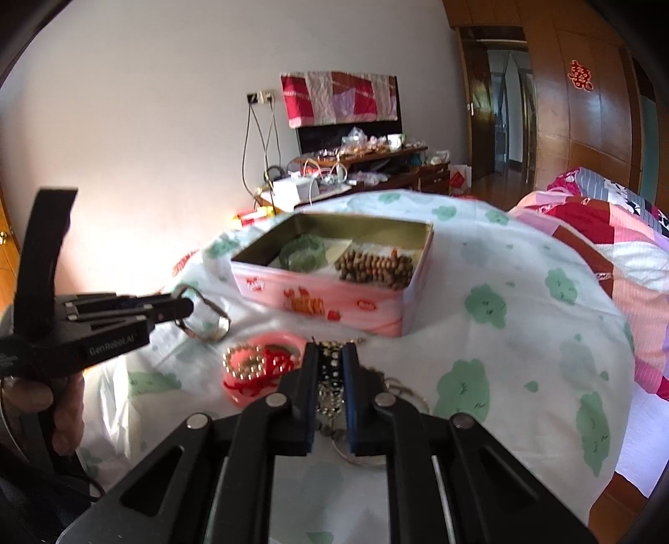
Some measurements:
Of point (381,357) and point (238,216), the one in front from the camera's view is point (381,357).
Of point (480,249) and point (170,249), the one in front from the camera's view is point (480,249).
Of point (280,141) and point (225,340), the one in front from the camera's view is point (225,340).
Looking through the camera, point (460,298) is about 23.1 centimeters away.
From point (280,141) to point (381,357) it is 156.3 centimeters.
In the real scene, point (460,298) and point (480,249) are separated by 11.1 centimeters, point to point.
